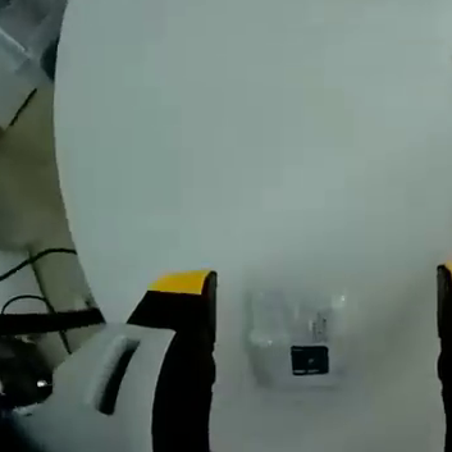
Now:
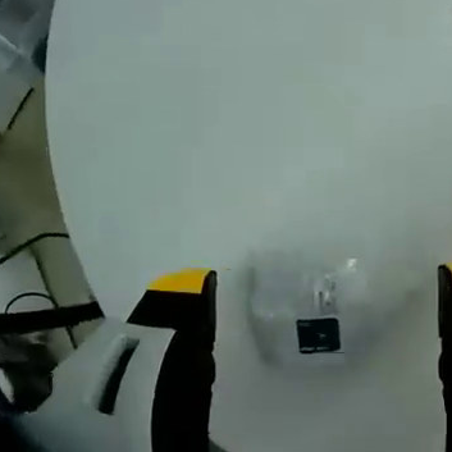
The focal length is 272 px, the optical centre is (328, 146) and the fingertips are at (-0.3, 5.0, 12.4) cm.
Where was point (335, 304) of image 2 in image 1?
[325, 333]
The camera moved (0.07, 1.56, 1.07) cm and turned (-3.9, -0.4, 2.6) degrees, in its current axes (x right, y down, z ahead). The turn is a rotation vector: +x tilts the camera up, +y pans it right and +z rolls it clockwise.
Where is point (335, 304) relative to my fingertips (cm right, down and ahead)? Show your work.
Same point in image 1: (325, 333)
Lens distortion: too large to triangulate
Estimated depth ≈ 12.0 cm
Right of the camera ≈ 0.3 cm
Down from the camera ≈ 7.9 cm
From the fingertips = (right, down, depth) - fingertips = (0.3, 7.9, 12.0) - (-0.3, 5.0, 12.4) = (0.6, 2.9, -0.4) cm
Would the fingertips close on that exact spot? no
